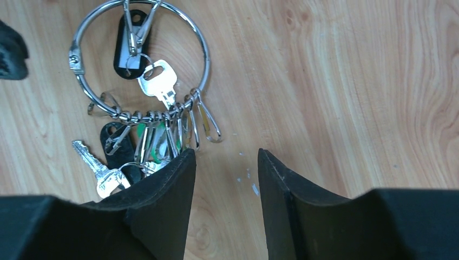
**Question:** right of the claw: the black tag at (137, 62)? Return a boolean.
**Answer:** false

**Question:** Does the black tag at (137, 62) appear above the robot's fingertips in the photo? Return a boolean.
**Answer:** true

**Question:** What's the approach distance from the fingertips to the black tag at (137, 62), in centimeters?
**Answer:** 5.3 centimeters

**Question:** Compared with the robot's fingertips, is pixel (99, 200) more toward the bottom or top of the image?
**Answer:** bottom

